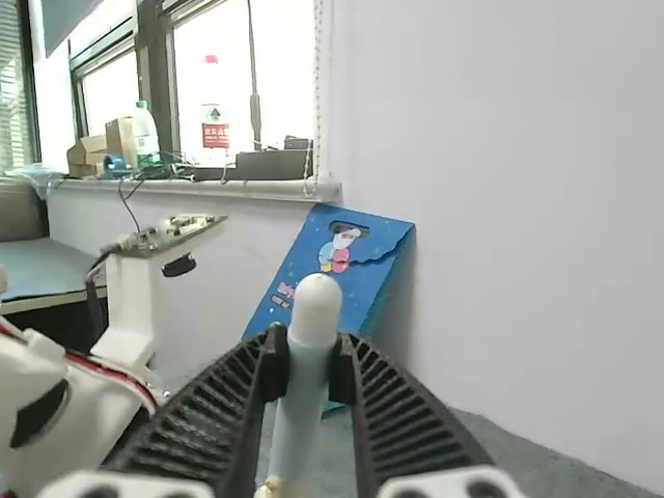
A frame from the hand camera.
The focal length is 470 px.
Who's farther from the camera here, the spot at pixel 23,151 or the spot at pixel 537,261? It would be the spot at pixel 23,151.
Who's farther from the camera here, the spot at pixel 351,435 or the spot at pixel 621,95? It would be the spot at pixel 351,435.
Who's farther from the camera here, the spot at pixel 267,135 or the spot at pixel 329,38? It would be the spot at pixel 267,135.
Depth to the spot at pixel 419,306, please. Looks like 59.7cm.
